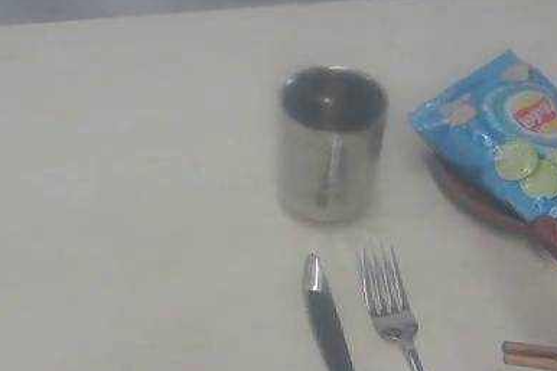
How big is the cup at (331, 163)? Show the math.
True size: about 9.7 cm
Endpoints: (330, 222), (334, 67)
Size in the image = sqrt((334 - 330)^2 + (222 - 67)^2) = 155 px
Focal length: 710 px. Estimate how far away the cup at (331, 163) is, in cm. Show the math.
Distance = focal length * true size / size in the image = 710 * 9.7 / 155 = 44.4 cm
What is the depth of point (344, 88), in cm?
45.0
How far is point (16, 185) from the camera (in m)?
0.49
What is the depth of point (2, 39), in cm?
60.6
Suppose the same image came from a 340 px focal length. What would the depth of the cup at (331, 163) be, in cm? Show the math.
Distance = focal length * true size / size in the image = 340 * 9.7 / 155 = 21.3 cm
